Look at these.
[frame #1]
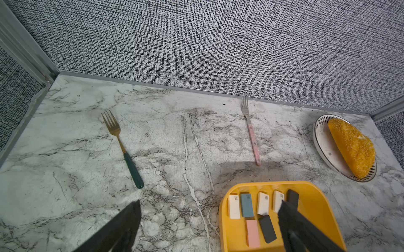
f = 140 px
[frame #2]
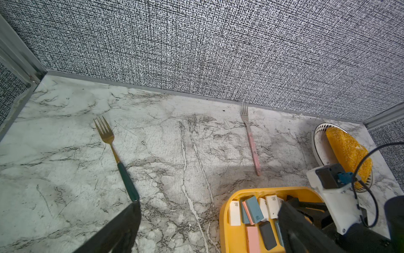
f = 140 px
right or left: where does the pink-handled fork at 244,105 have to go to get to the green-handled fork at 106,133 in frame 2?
left
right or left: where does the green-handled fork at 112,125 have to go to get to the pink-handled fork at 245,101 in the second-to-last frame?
right
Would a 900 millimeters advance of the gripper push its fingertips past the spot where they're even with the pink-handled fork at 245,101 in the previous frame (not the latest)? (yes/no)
yes
